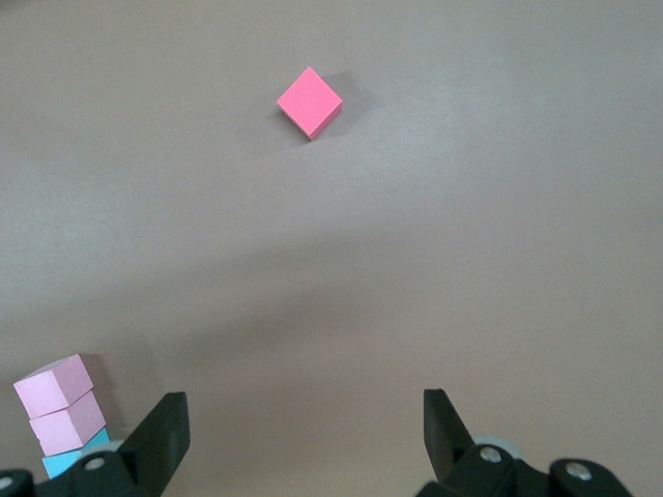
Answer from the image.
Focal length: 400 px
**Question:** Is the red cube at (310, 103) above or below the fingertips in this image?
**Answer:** above

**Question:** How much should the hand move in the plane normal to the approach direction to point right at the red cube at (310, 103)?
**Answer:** 15 millimeters to the left, then 202 millimeters up

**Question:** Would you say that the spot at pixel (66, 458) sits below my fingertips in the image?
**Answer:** yes

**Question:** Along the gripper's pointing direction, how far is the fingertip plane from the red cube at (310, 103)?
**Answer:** about 357 millimeters

